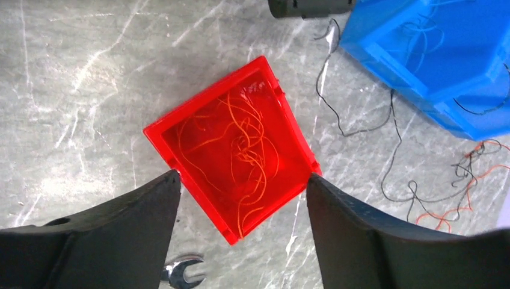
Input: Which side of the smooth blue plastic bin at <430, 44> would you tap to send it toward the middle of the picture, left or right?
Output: right
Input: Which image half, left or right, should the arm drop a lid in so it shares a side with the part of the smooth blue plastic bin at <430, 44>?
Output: right
